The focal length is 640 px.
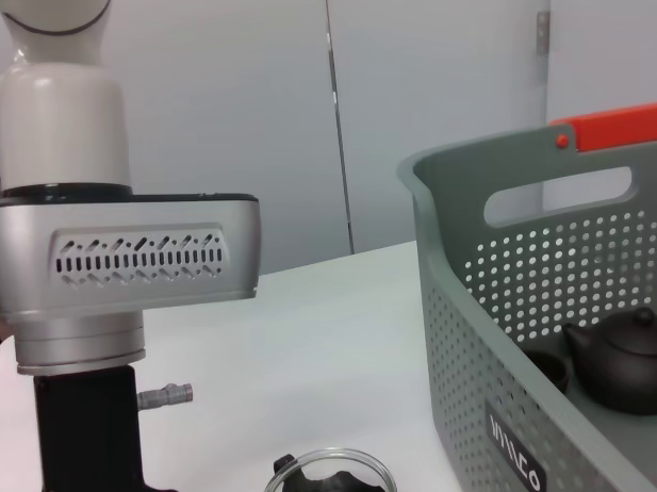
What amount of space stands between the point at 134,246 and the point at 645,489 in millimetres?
211

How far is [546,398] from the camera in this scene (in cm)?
24.0

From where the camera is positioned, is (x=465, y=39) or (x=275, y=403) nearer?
(x=275, y=403)

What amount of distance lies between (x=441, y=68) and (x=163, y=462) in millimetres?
508

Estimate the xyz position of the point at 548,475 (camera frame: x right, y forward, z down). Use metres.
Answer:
(0.089, 0.261, 0.093)

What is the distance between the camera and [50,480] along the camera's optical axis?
0.288m

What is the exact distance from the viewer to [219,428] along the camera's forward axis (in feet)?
1.600

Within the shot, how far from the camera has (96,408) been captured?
0.948 feet

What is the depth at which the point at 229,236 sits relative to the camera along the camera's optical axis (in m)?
0.295

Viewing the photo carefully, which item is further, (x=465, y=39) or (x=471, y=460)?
(x=465, y=39)

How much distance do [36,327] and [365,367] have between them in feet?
0.998

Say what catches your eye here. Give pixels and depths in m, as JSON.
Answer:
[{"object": "dark teapot", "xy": [621, 362], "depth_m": 0.427}, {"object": "storage bin", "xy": [493, 346], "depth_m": 0.275}]

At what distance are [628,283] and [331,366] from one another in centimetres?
24.0

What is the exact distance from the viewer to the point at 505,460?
0.998 ft

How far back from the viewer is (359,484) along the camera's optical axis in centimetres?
38.6

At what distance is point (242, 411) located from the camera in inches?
19.78

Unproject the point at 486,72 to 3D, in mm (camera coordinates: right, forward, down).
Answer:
(180, 738, -197)

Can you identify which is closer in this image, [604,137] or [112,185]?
[112,185]
